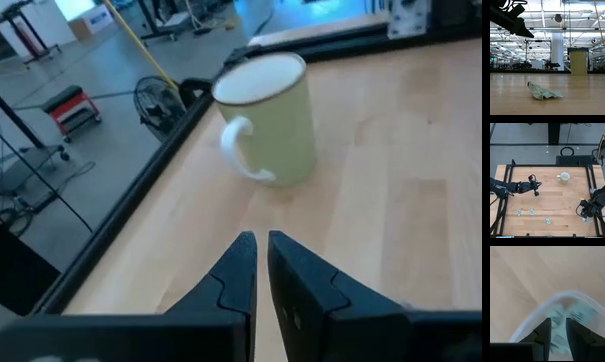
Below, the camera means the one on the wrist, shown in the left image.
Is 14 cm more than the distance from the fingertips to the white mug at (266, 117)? no
